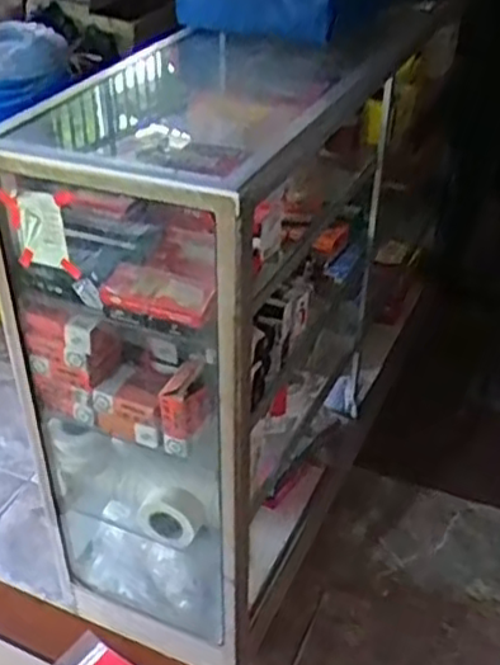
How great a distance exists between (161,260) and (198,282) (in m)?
0.130

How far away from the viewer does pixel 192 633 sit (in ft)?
4.652

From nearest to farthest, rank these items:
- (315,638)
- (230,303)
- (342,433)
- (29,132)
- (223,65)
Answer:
1. (230,303)
2. (29,132)
3. (223,65)
4. (315,638)
5. (342,433)

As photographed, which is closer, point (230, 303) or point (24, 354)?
point (230, 303)

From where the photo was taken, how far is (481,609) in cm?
172.6

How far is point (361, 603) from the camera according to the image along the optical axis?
1736mm

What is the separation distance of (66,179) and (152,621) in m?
0.882

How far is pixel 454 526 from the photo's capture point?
1879mm

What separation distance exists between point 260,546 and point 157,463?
498 mm

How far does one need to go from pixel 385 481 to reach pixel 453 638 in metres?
0.427

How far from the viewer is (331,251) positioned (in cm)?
159.8

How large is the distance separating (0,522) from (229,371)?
3.745 ft

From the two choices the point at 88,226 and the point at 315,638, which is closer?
the point at 88,226

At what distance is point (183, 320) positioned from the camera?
1.026m

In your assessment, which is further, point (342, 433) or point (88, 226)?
point (342, 433)

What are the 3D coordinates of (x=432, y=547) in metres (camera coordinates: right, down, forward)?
(0.428, 0.505, 1.830)

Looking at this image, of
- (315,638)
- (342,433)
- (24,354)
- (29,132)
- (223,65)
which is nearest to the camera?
(29,132)

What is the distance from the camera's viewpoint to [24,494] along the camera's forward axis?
1969mm

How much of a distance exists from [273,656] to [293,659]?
0.054 meters

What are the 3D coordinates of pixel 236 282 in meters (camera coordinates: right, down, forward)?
(-0.017, -0.060, 0.951)

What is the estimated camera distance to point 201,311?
1027 millimetres

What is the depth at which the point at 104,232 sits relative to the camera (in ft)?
3.712

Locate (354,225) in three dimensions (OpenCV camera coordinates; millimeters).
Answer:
(221, -226, 1713)
